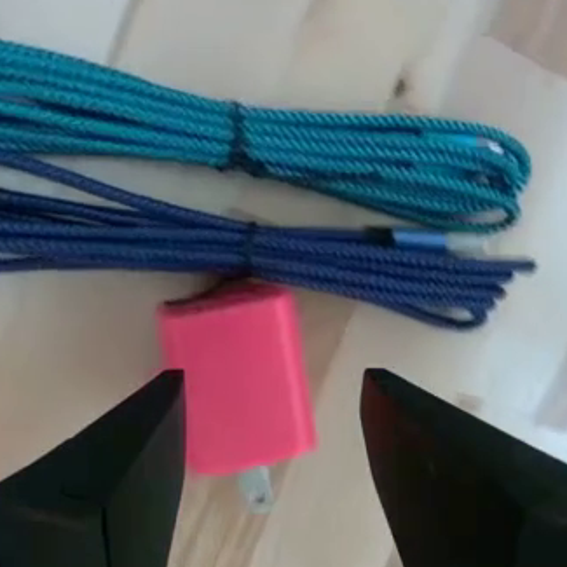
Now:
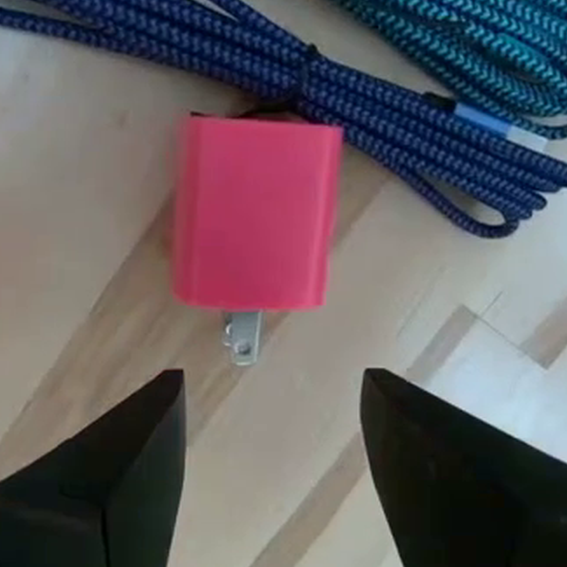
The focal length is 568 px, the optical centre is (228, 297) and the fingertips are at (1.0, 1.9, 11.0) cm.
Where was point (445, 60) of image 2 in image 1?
[374, 198]
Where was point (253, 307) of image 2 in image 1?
[255, 465]
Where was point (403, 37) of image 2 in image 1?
[332, 190]
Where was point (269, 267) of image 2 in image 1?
[260, 427]
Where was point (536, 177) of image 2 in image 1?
[485, 277]
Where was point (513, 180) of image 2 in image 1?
[466, 285]
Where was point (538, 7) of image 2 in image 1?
[441, 138]
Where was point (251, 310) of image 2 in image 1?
[253, 467]
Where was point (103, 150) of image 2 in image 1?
[98, 350]
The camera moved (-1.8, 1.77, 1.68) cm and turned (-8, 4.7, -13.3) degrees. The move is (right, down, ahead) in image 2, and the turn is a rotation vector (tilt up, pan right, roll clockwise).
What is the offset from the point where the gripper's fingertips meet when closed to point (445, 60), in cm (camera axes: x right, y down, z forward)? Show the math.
Same point in image 1: (374, 198)
Lens distortion: small
With the camera's turn undone = (374, 198) rotated by (8, -4.7, 13.3) degrees = (357, 149)
Parallax in y = 149 - 60 = 89 px
Pixels from centre = 149 - 297 = -148 px
Depth = (focal length * move down - pixels from centre * move ahead) / parallax = (568 * 1.77 - (-148) * 1.68) / 89 = (1005.36 - (-248.64)) / 89 = 1254 / 89 = 14.1 cm
Right of the camera = (x - centre x) * depth / focal length = (445 - 228) * 14.1 / 568 = 5.4 cm
Down from the camera = (y - centre y) * depth / focal length = (60 - 297) * 14.1 / 568 = -5.9 cm
From the fingertips = (right, down, depth) - fingertips = (5.4, -5.9, 14.1) - (1.0, 1.9, 11.0) = (4.4, -7.8, 3.1) cm
Between the fingers? no
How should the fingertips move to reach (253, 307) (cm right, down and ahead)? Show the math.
Same point in image 1: (255, 465)
Lens distortion: small
With the camera's turn undone = (255, 465) rotated by (8, -4.7, 13.3) degrees = (179, 379)
Parallax in x = 179 - 253 = -74 px
Pixels from centre = 179 - 228 = -49 px
Depth = (focal length * move right - pixels from centre * move ahead) / parallax = (568 * (-1.8) - (-49) * 1.68) / (-74) = (-1022.4 - (-82.32)) / (-74) = -940.08 / (-74) = 12.7 cm
Right of the camera = (x - centre x) * depth / focal length = (253 - 228) * 12.7 / 568 = 0.6 cm
Down from the camera = (y - centre y) * depth / focal length = (307 - 297) * 12.7 / 568 = 0.2 cm
From the fingertips = (right, down, depth) - fingertips = (0.6, 0.2, 12.7) - (1.0, 1.9, 11.0) = (-0.4, -1.7, 1.7) cm
Between the fingers? no
